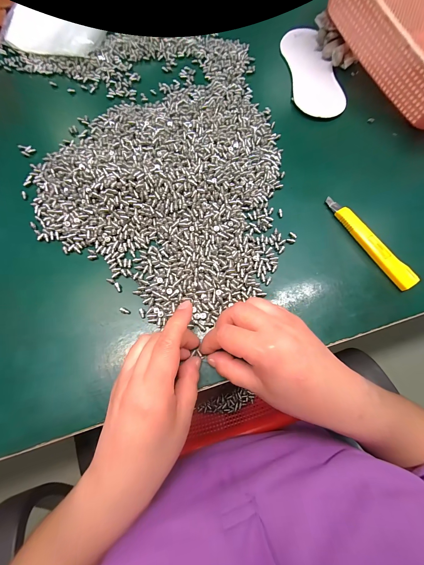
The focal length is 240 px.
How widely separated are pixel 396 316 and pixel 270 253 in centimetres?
14.8

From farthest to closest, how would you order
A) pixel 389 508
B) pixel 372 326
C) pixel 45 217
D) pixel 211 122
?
1. pixel 211 122
2. pixel 45 217
3. pixel 372 326
4. pixel 389 508

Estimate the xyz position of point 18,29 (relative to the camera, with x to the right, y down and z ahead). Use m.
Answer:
(-0.294, -0.384, 0.358)

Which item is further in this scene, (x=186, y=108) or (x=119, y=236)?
(x=186, y=108)

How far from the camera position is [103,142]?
30.9 centimetres

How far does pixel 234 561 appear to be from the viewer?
15.3cm

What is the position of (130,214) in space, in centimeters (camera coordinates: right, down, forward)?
(-9.3, -7.8, 27.0)

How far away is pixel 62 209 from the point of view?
0.906 ft

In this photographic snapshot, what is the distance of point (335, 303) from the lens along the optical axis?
0.842ft

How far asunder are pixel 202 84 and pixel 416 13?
1.102 feet

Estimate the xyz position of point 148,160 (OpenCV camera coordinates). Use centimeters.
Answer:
(-7.7, -14.9, 28.7)

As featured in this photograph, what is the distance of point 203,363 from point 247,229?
0.519ft

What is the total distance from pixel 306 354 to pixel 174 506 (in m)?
0.16

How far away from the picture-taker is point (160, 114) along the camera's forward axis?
0.32 meters

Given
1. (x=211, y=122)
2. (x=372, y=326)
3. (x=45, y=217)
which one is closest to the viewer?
(x=372, y=326)

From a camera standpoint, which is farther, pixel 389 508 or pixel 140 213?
pixel 140 213

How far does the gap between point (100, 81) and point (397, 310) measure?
1.658 ft

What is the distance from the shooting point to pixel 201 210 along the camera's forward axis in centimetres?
27.3

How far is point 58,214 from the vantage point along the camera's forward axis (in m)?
0.28

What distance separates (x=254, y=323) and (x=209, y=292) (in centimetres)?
6.8

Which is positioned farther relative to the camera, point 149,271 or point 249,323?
point 149,271

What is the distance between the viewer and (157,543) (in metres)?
0.17

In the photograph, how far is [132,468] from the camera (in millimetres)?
162
